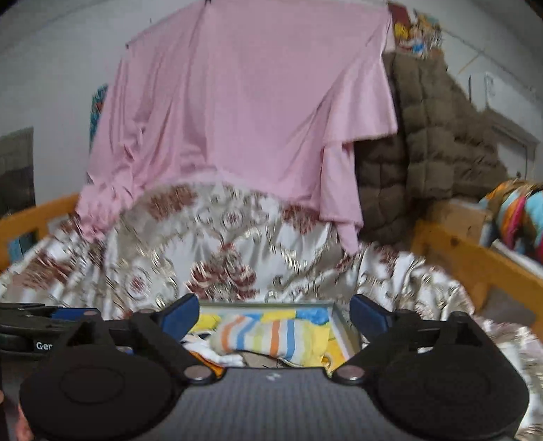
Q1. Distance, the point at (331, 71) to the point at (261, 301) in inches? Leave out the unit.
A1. 36.6

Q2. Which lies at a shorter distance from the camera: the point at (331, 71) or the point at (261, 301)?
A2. point at (261, 301)

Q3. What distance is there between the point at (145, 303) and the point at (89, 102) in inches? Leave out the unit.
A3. 42.9

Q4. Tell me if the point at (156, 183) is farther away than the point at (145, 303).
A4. Yes

